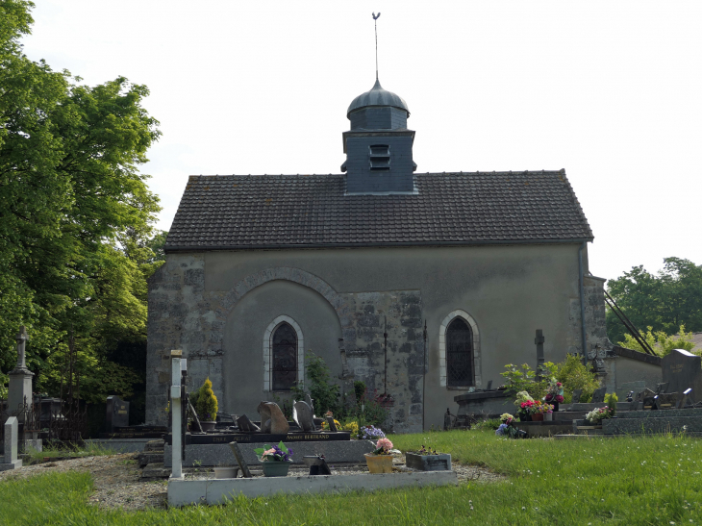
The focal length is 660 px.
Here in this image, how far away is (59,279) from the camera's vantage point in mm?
17672

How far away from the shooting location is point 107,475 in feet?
33.3

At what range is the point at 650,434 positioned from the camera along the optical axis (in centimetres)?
1041

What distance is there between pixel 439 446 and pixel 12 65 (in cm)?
1331

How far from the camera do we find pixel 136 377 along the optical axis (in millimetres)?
25578

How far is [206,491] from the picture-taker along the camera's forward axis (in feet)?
24.5

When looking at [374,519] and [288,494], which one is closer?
[374,519]

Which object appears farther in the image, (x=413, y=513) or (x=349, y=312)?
(x=349, y=312)

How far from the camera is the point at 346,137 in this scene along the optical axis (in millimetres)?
22453

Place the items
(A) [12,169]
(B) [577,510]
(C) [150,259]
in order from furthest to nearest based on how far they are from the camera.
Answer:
(C) [150,259], (A) [12,169], (B) [577,510]

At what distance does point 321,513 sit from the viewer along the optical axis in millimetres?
6285

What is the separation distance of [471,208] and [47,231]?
1230 cm

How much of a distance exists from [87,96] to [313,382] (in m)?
10.1

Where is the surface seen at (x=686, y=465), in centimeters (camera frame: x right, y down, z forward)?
(342, 207, 676)

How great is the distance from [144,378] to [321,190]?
10.8 m

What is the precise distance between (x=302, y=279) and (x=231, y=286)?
2093mm

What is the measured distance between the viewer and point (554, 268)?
19.8 meters

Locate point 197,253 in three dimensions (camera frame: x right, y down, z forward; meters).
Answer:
(-4.51, -0.28, 19.47)

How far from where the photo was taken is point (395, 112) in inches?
912

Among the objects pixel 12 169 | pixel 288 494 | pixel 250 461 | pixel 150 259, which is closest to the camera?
pixel 288 494

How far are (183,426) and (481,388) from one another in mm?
11703

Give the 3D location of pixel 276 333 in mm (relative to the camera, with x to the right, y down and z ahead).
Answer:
(-2182, 2055, 19375)
